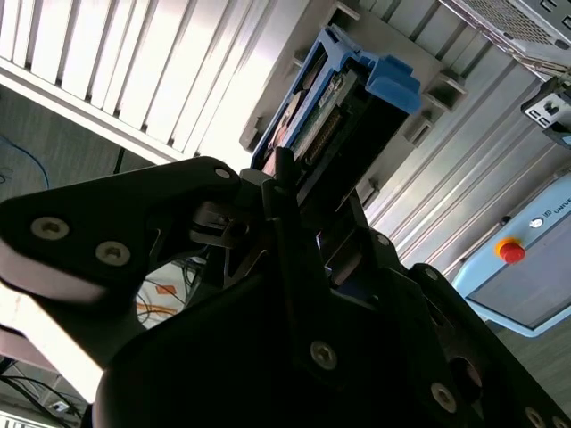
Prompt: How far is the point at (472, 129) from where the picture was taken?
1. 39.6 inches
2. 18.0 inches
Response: 2

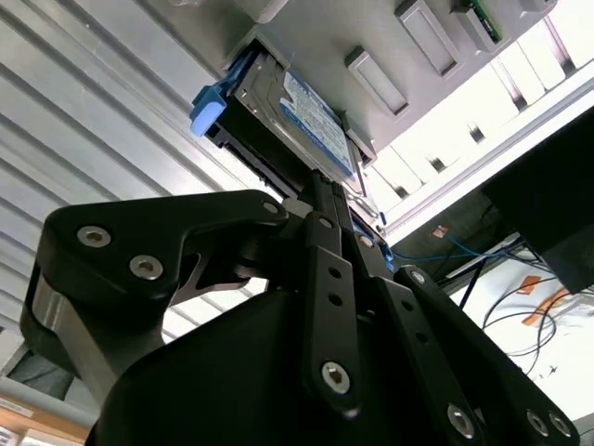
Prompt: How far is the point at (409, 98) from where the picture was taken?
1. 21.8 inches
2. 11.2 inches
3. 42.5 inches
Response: 2

